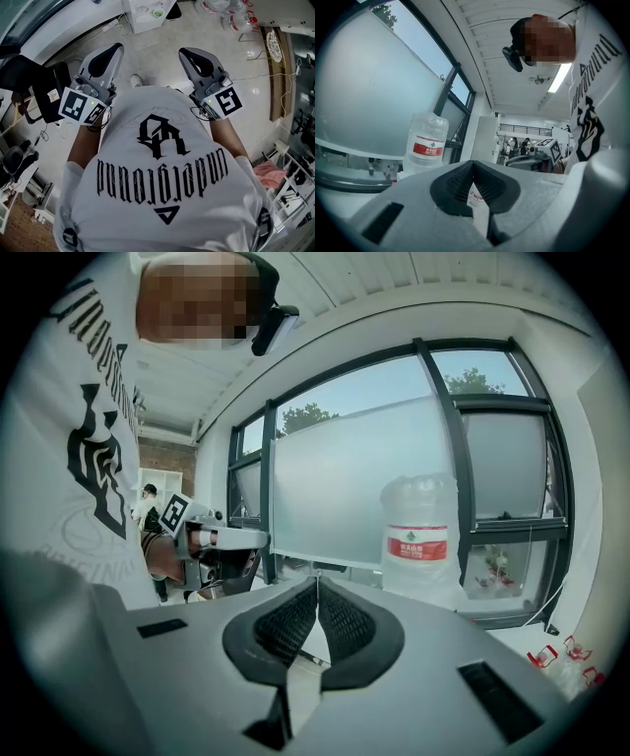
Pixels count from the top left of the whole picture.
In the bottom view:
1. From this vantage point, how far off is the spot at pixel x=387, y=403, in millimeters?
The depth is 946 millimeters.
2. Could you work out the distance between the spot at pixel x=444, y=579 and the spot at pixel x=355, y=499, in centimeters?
Roughly 80.5 centimeters.
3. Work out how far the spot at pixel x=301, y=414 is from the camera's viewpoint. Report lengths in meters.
Maybe 1.435 meters.
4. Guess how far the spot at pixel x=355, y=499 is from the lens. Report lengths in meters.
I'd estimate 1.090 meters.
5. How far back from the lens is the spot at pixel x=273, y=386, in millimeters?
It's about 1405 millimeters away.
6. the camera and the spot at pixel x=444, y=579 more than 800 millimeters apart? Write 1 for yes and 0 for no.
0
